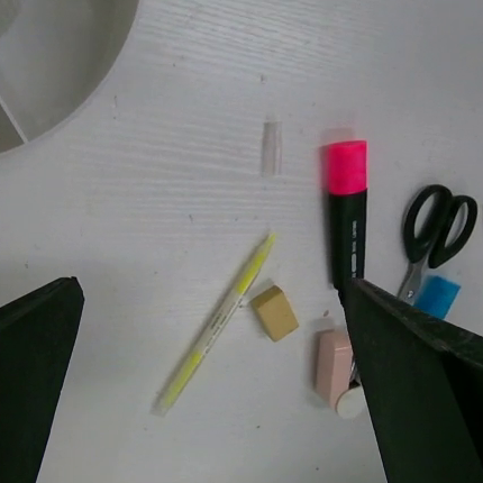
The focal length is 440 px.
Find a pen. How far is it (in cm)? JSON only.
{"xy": [217, 322], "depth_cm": 29.7}
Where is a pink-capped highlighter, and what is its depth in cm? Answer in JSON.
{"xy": [346, 158], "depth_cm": 28.2}
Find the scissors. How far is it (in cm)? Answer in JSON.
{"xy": [429, 248], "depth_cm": 33.9}
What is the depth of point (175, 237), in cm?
27.3
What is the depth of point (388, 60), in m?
0.289
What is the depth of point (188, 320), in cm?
29.2
